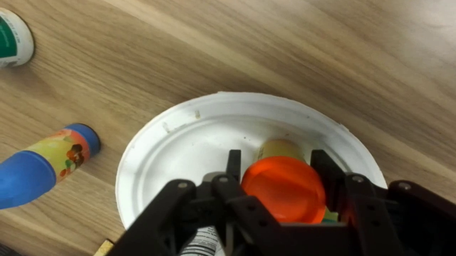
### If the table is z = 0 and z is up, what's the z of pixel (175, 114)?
It's 2.2 centimetres up.

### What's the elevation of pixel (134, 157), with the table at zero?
It's 2.2 centimetres up.

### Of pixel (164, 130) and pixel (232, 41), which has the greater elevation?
Pixel (164, 130) is higher.

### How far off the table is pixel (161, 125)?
It's 2.2 centimetres up.

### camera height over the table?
The camera is at 18.1 centimetres.

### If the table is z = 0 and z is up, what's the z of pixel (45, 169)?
It's 5.6 centimetres up.

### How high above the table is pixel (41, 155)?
It's 5.0 centimetres up.

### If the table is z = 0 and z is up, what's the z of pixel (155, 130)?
Its height is 2.2 centimetres.

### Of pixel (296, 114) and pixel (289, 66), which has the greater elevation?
Pixel (296, 114) is higher.

